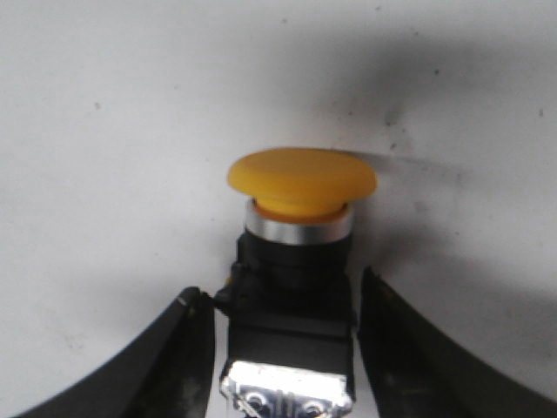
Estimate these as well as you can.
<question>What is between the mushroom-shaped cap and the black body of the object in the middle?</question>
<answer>A silver ring is between the cap and the black body.</answer>
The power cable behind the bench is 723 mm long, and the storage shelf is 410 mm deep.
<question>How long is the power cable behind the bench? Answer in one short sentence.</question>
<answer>The power cable is 723 mm long.</answer>
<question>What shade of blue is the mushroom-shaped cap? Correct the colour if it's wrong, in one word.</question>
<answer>Orange</answer>
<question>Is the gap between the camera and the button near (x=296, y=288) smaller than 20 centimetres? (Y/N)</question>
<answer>Y.</answer>
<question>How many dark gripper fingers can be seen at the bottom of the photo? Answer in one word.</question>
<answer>Two</answer>
